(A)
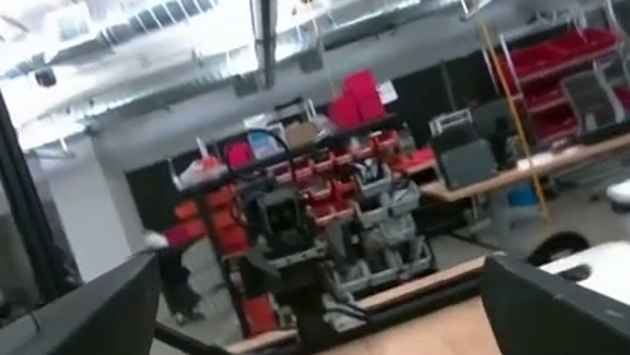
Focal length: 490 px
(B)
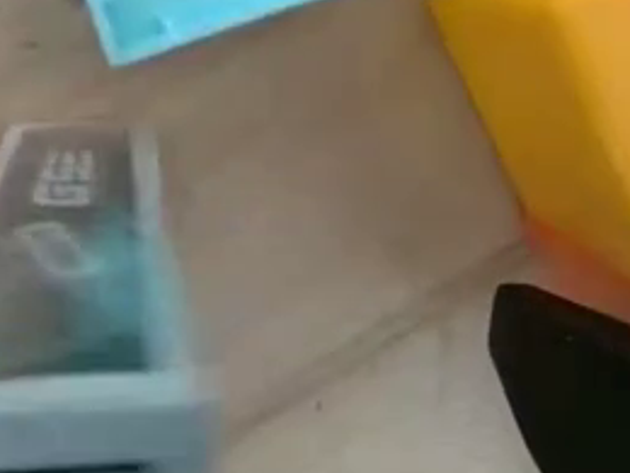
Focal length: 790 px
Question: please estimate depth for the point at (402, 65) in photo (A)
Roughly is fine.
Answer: 17 ft

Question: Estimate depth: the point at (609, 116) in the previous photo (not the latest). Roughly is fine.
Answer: 13 ft

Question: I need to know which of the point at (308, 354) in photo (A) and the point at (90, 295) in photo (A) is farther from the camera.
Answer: The point at (308, 354) in photo (A)

